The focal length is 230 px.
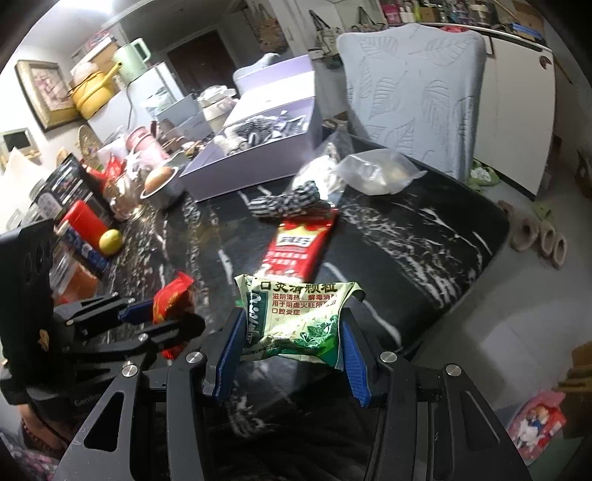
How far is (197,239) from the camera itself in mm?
296

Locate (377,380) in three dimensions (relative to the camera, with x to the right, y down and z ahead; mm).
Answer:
(29, 43, 64)

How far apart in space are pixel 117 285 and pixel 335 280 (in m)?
0.370

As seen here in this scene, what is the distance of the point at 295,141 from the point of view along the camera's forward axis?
270 millimetres

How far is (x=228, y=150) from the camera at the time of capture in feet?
1.300

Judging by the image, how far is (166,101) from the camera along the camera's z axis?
662mm

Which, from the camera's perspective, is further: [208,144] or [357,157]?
[208,144]

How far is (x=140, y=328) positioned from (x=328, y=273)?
0.736 feet

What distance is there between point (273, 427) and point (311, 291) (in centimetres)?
10.6

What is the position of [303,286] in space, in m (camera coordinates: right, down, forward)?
(0.007, 0.019, 0.125)

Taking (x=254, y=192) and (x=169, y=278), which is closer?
(x=169, y=278)

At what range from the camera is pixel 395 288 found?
160 millimetres

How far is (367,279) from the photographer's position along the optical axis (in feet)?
0.570

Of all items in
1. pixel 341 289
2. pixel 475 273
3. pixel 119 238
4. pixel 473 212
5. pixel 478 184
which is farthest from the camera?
pixel 478 184

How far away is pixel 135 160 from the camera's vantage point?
18.94 inches

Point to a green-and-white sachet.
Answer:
(296,315)

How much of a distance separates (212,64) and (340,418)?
14.152 feet

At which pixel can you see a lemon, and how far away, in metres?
[110,241], 0.369 metres

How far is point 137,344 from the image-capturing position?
0.107 metres
